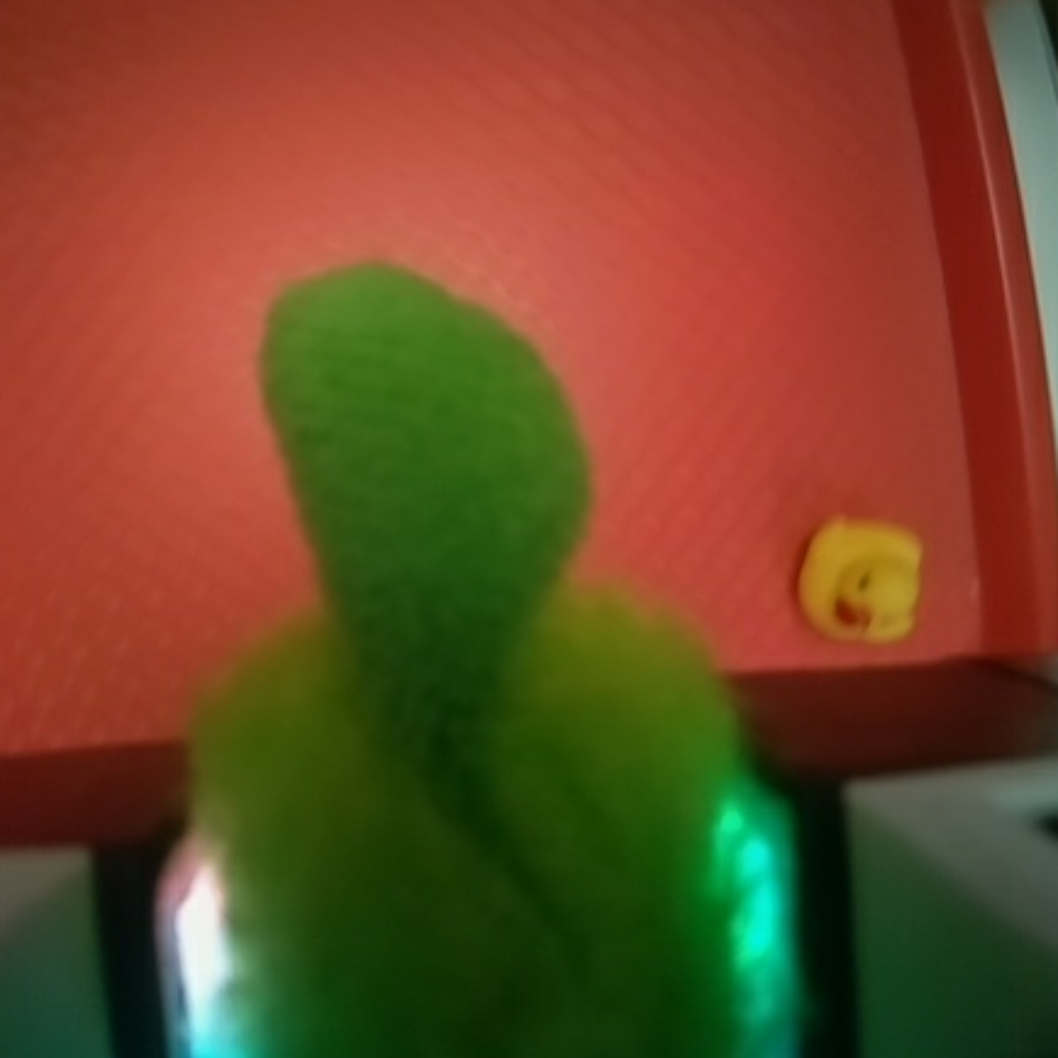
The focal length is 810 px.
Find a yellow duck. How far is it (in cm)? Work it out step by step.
Pixel: (859, 586)
Edges: (801, 575), (920, 586)
Size in pixels = sqrt((920 - 801)^2 + (586 - 575)^2) = 120 px
Actual size: about 3.2 cm
Distance = focal length * actual size / size in pixels = 810 * 3.2 / 120 = 21.6 cm
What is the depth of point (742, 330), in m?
0.215
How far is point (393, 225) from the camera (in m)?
0.204
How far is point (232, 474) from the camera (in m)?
0.203
